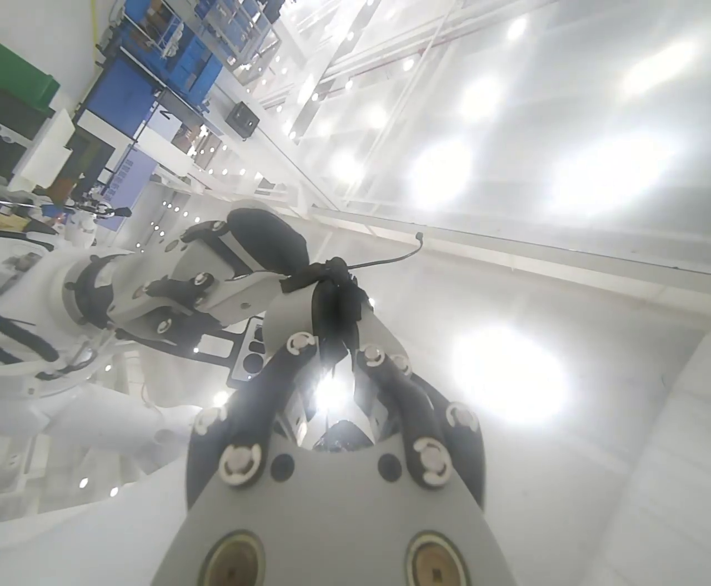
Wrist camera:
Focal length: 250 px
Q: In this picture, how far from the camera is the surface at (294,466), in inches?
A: Approx. 2.5 in.
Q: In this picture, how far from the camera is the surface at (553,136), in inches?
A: Approx. 93.9 in.
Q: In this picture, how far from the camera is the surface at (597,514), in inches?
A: Approx. 55.5 in.
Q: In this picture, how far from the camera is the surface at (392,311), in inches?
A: Approx. 117.0 in.
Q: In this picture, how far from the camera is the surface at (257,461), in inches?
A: Approx. 2.4 in.
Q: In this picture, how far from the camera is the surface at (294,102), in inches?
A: Approx. 209.9 in.
